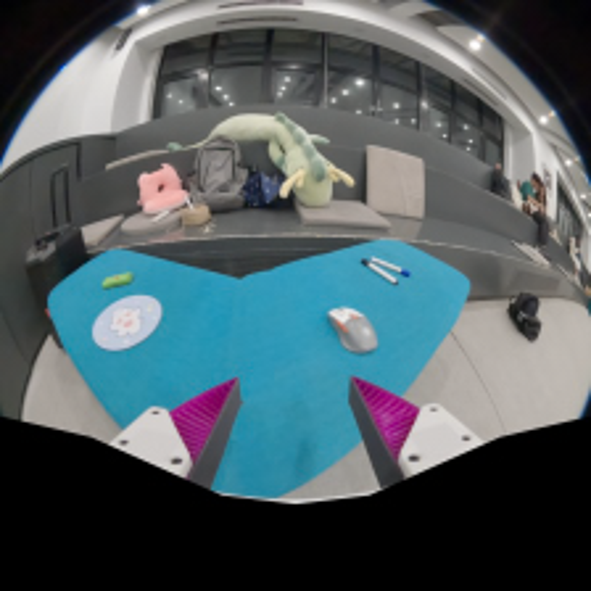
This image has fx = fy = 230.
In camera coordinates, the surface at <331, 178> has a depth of 105.3 cm.
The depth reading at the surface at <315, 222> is 102.0 cm.
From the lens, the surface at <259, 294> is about 55.1 cm away.
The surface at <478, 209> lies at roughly 150.7 cm from the camera.
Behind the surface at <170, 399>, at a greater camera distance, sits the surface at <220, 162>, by 77.6 cm.
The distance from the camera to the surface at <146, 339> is 39.4 cm.
